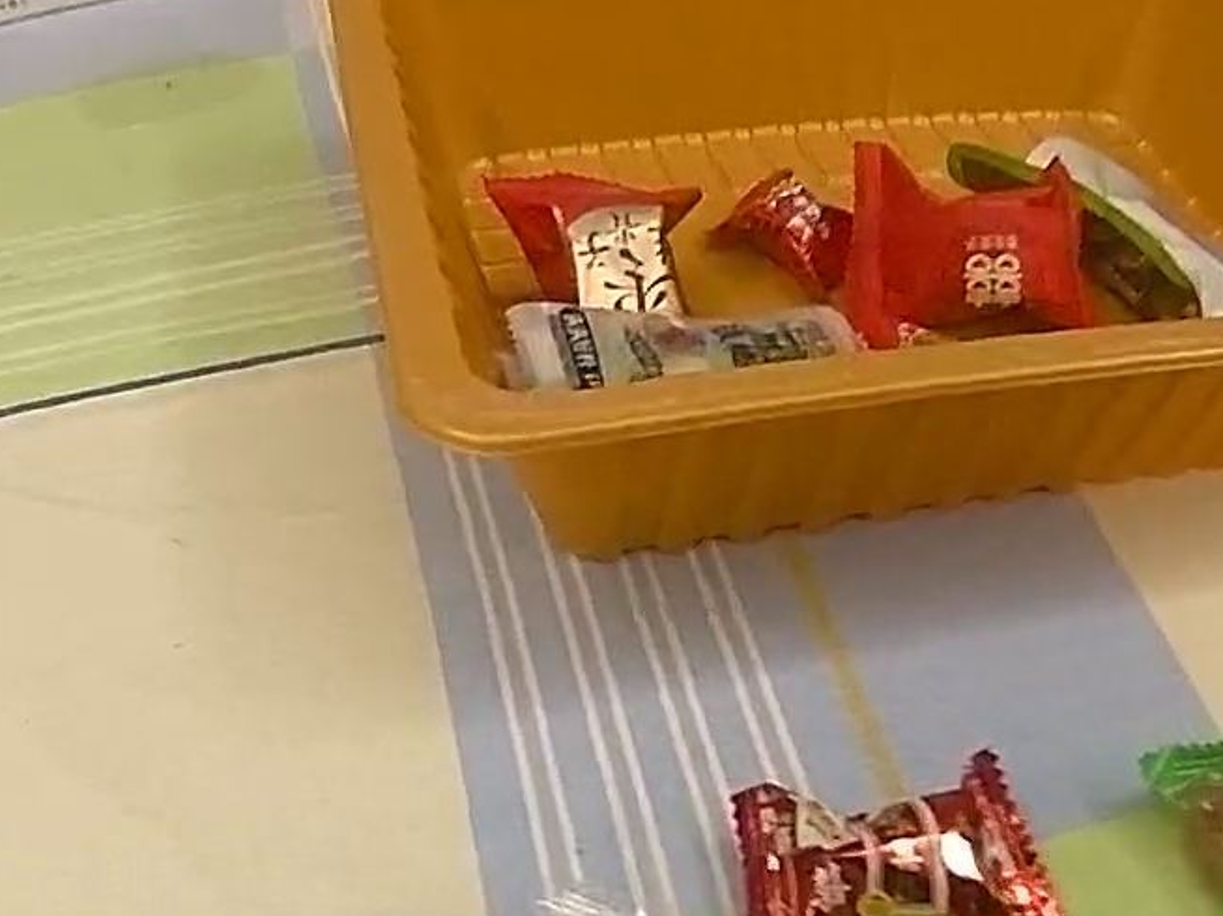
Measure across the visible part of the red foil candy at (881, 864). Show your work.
True size ≈ 5.1 cm
Edge pixels: (740, 886), (1034, 841)
Apparent size = √((1034 − 740)² + (886 − 841)²) = 297 px
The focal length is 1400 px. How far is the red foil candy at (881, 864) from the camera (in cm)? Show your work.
Depth = focal length × true size / apparent size = 1400 × 5.1 / 297 = 24.0 cm
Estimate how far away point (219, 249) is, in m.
0.36
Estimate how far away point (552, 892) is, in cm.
23.6
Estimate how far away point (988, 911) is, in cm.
22.3
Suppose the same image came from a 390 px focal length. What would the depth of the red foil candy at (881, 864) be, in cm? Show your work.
Depth = focal length × true size / apparent size = 390 × 5.1 / 297 = 6.7 cm
